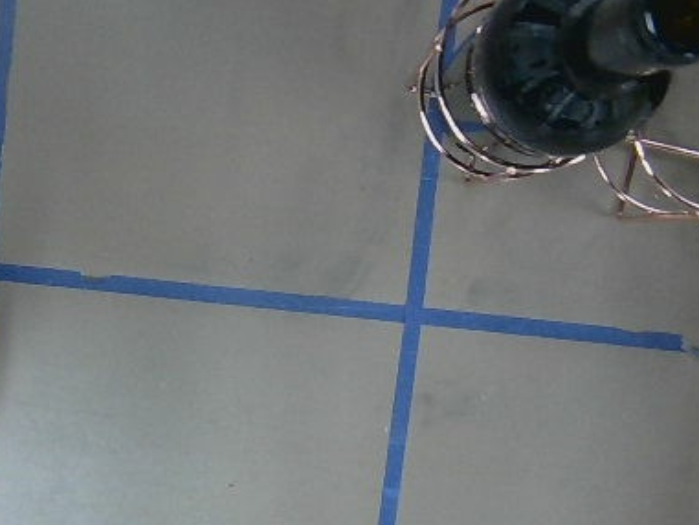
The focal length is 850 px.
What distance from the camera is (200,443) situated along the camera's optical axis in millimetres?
478

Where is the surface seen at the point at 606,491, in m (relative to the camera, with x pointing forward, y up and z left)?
(0.488, -0.132, -0.148)

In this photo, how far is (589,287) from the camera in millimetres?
483

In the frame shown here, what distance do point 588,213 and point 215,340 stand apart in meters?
0.220

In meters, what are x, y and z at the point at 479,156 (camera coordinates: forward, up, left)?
(0.460, 0.056, -0.069)

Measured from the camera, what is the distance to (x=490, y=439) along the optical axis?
1.589ft

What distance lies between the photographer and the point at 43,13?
467mm

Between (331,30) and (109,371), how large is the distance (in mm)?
227

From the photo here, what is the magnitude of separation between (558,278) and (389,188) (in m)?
0.108

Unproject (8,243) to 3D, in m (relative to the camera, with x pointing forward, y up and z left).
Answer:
(0.470, 0.011, 0.192)

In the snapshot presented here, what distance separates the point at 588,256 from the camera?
483 mm

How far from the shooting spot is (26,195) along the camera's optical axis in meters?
0.470

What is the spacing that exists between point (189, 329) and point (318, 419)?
3.52 inches

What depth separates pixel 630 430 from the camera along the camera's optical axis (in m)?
0.487

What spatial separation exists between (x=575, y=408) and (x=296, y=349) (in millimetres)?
162

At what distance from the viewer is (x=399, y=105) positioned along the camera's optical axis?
0.476m

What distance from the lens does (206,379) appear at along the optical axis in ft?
1.565

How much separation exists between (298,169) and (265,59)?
63 millimetres
